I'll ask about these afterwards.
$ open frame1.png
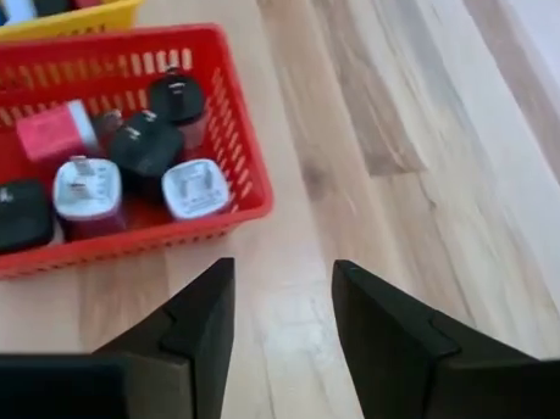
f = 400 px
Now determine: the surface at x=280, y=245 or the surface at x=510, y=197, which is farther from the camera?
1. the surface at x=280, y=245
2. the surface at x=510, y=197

2

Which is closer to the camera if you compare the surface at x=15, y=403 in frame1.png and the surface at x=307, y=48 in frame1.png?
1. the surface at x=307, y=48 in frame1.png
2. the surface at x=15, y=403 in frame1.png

2

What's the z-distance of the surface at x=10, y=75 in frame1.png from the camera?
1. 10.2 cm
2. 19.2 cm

2

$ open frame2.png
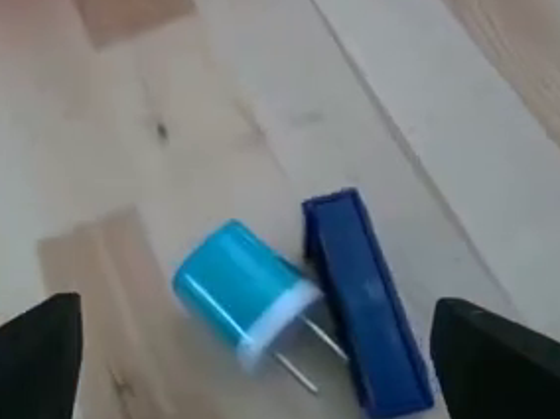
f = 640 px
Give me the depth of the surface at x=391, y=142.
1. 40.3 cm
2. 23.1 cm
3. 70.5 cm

2

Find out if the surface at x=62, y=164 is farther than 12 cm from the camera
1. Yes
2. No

1

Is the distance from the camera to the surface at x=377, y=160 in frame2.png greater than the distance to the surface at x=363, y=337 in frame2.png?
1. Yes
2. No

1

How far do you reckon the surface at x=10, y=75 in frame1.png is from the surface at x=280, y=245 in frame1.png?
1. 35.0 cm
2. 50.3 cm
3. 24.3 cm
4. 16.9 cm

4

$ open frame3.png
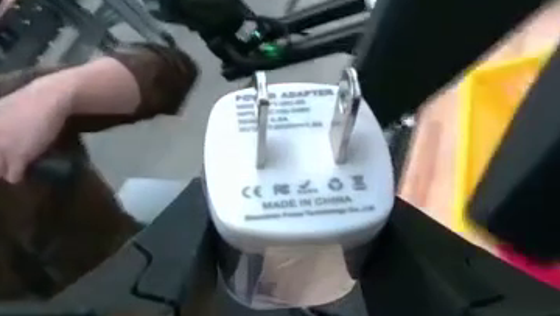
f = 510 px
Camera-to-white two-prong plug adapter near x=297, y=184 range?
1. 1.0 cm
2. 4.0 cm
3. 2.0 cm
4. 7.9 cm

4

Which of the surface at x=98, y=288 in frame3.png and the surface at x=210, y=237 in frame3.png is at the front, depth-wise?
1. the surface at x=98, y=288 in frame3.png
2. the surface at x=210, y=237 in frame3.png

1

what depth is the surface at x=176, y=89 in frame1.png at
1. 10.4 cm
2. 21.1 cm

2

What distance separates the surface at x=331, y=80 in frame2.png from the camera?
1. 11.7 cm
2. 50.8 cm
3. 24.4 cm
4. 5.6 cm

3

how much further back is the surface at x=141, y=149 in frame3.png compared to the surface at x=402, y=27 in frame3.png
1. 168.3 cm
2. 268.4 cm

2

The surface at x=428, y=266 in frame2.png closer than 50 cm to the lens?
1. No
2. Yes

2

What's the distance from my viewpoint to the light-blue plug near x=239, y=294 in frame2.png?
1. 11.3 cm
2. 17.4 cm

2

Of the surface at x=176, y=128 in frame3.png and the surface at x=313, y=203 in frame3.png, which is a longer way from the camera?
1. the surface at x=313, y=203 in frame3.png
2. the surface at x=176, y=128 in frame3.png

2

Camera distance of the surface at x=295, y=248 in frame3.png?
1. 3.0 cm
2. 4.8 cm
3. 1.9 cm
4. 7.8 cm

4

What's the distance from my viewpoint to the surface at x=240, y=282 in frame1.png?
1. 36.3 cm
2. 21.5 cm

2

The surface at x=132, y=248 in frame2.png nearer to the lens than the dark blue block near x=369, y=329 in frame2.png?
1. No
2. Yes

1

